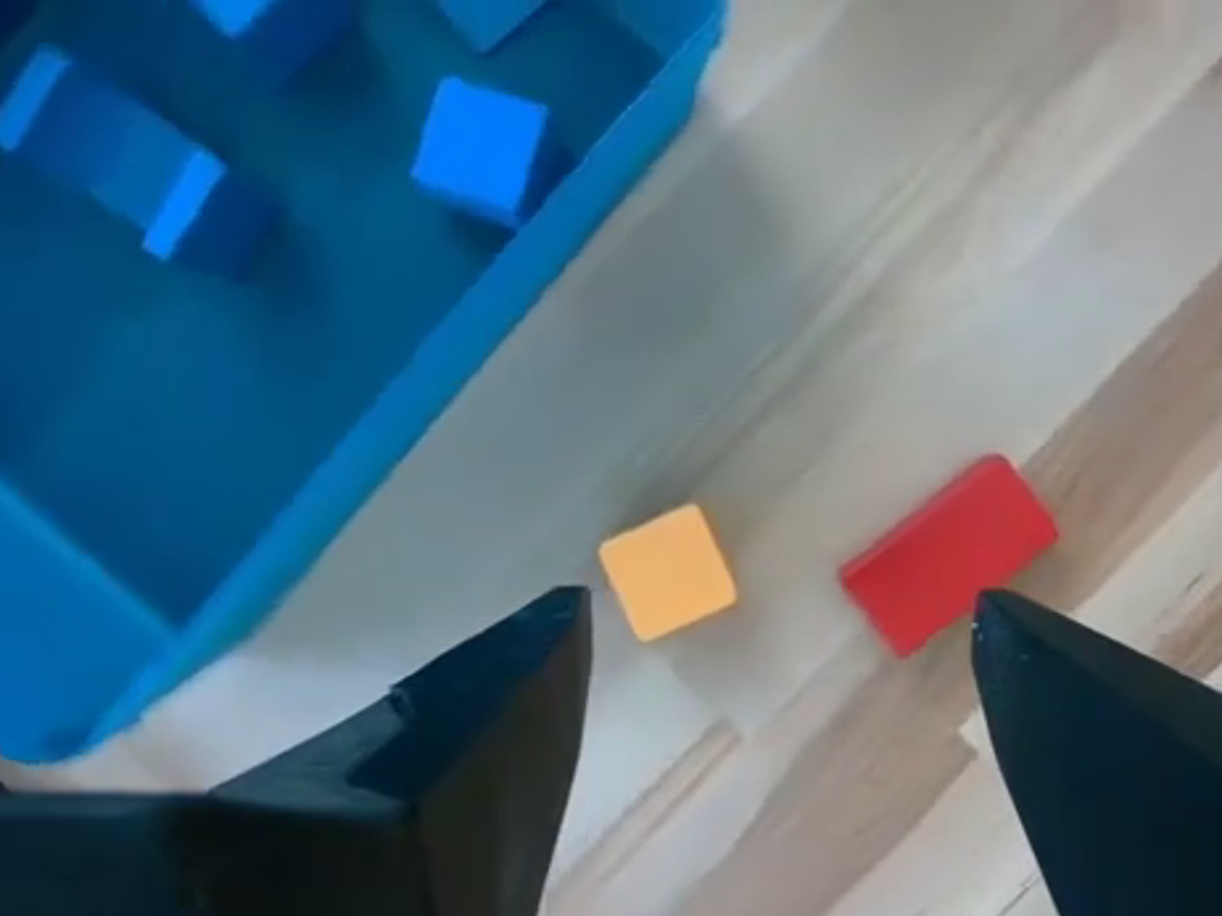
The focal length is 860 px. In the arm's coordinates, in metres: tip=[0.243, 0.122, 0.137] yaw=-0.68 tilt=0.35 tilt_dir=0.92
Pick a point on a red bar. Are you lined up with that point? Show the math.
Red bar: pixel (951, 553)
Where the gripper would land: (762, 546)
Gap right in the image: about 0.054 m
Gap up in the image: about -0.001 m
Image right, in the arm's axes = (cos(yaw), sin(yaw)) = (cos(-0.68), sin(-0.68)) = (0.778, -0.629)
Image up, in the arm's axes = (-sin(yaw), cos(yaw)) = (0.629, 0.778)
Move = gap right * image right + gap up * image up = 0.054 * (0.778, -0.629) + (-0.001) * (0.629, 0.778) = (0.041, -0.035) m
Goal = tip + move = (0.243, 0.122) + (0.041, -0.035) = (0.284, 0.087) m
Length of the move = sqrt(0.041^2 + (-0.035)^2) = 0.054 m
Lined up (within 0.02 m)? 0.054 >= 0.02, so no
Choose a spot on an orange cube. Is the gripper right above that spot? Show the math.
Orange cube: pixel (666, 571)
Where the gripper would land: (762, 546)
Gap right in the image: about -0.027 m
Gap up in the image: about -0.005 m
Image right, in the arm's axes = (cos(yaw), sin(yaw)) = (cos(-0.68), sin(-0.68)) = (0.778, -0.629)
Image up, in the arm's axes = (-sin(yaw), cos(yaw)) = (0.629, 0.778)
Move = gap right * image right + gap up * image up = -0.027 * (0.778, -0.629) + (-0.005) * (0.629, 0.778) = (-0.024, 0.013) m
Goal = tip + move = (0.243, 0.122) + (-0.024, 0.013) = (0.219, 0.135) m
Length of the move = sqrt((-0.024)^2 + 0.013^2) = 0.027 m
Lined up (within 0.02 m)? 0.027 >= 0.02, so no
